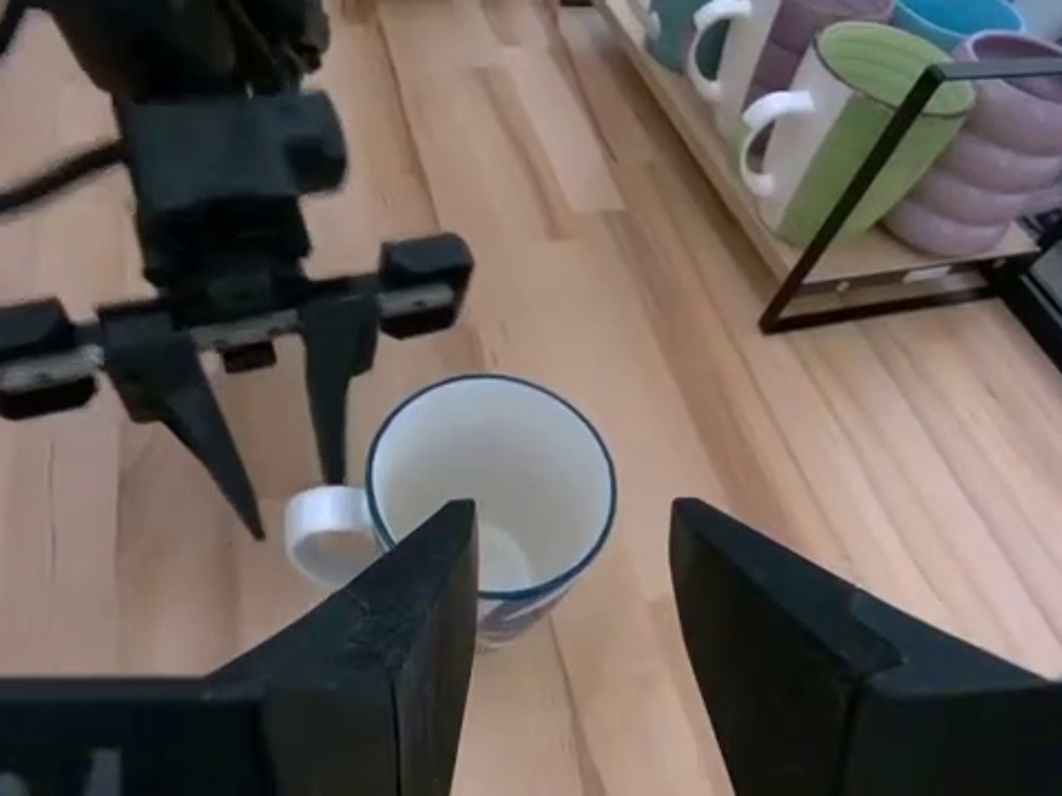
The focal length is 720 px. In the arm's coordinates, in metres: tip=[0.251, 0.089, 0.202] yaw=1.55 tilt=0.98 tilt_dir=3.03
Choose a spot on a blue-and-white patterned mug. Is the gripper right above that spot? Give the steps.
Blue-and-white patterned mug: pixel (487, 441)
Spot straight below the gripper: (470, 758)
Error right in the image ≈ -0.004 m
Error up in the image ≈ 0.098 m
Image right, in the arm's axes = (cos(yaw), sin(yaw)) = (cos(1.55), sin(1.55)) = (0.021, 1.000)
Image up, in the arm's axes = (-sin(yaw), cos(yaw)) = (-1.000, 0.021)
Move = error right × image right + error up × image up = -0.004 × (0.021, 1.000) + 0.098 × (-1.000, 0.021) = (-0.098, -0.002) m
New position = tip + move = (0.251, 0.089) + (-0.098, -0.002) = (0.153, 0.087) m
Distance to move = √((-0.098)² + (-0.002)²) = 0.098 m
Lined up (within 0.02 m)? 0.098 ≥ 0.02, so no
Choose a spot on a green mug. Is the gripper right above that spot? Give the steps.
Green mug: pixel (826, 118)
Spot straight below the gripper: (470, 758)
Error right in the image ≈ 0.162 m
Error up in the image ≈ 0.281 m
Image right, in the arm's axes = (cos(yaw), sin(yaw)) = (cos(1.55), sin(1.55)) = (0.021, 1.000)
Image up, in the arm's axes = (-sin(yaw), cos(yaw)) = (-1.000, 0.021)
Move = error right × image right + error up × image up = 0.162 × (0.021, 1.000) + 0.281 × (-1.000, 0.021) = (-0.278, 0.168) m
New position = tip + move = (0.251, 0.089) + (-0.278, 0.168) = (-0.027, 0.257) m
Distance to move = √((-0.278)² + 0.168²) = 0.325 m
Lined up (within 0.02 m)? 0.325 ≥ 0.02, so no
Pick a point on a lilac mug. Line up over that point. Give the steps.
Lilac mug: pixel (994, 180)
Spot straight below the gripper: (470, 758)
Error right in the image ≈ 0.274 m
Error up in the image ≈ 0.282 m
Image right, in the arm's axes = (cos(yaw), sin(yaw)) = (cos(1.55), sin(1.55)) = (0.021, 1.000)
Image up, in the arm's axes = (-sin(yaw), cos(yaw)) = (-1.000, 0.021)
Move = error right × image right + error up × image up = 0.274 × (0.021, 1.000) + 0.282 × (-1.000, 0.021) = (-0.276, 0.280) m
New position = tip + move = (0.251, 0.089) + (-0.276, 0.280) = (-0.025, 0.369) m
Distance to move = √((-0.276)² + 0.280²) = 0.393 m
Already lined up (within 0.02 m)? 0.393 ≥ 0.02, so no
